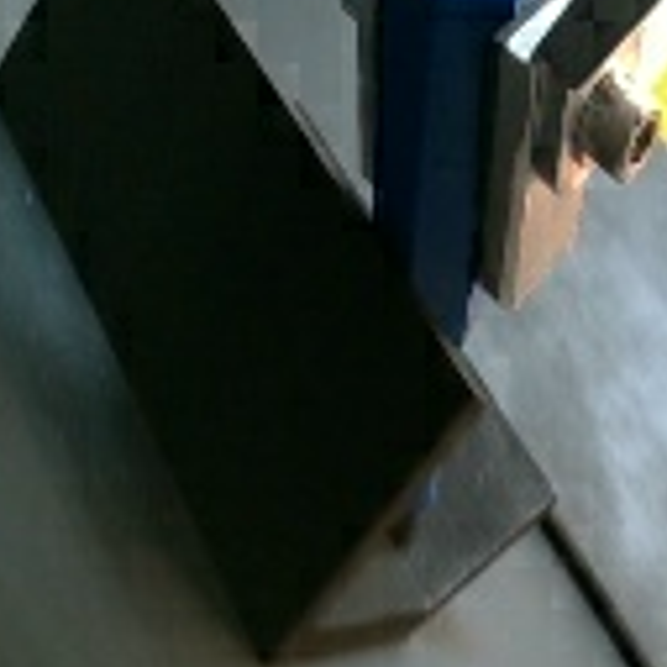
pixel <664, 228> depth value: 0.437 m
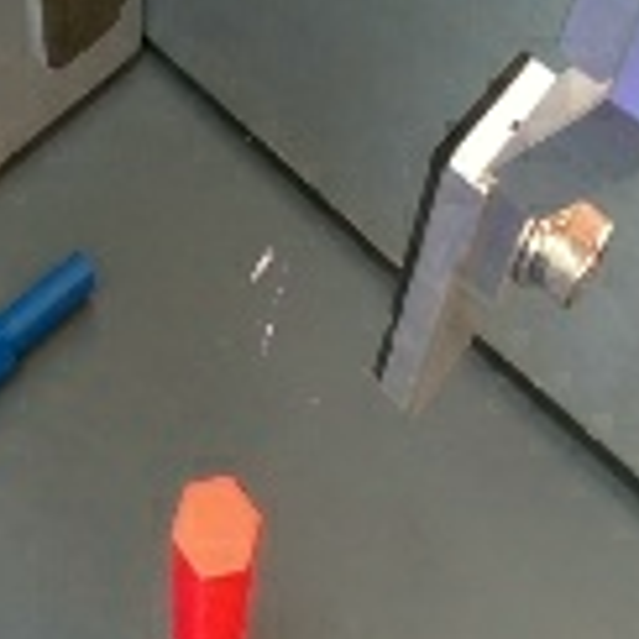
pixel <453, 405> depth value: 0.357 m
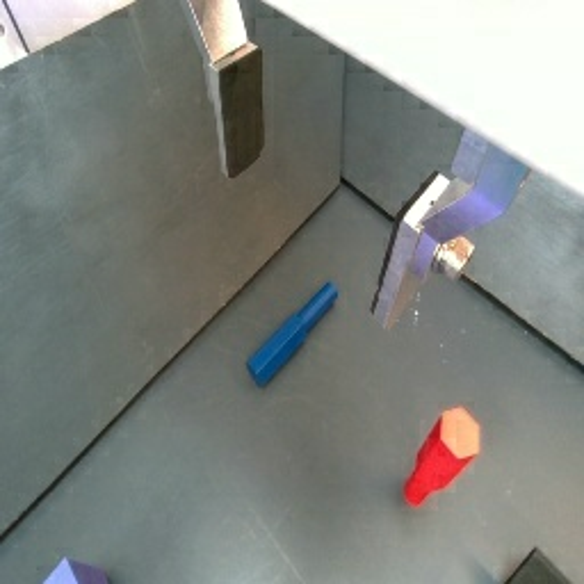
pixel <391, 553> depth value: 0.256 m
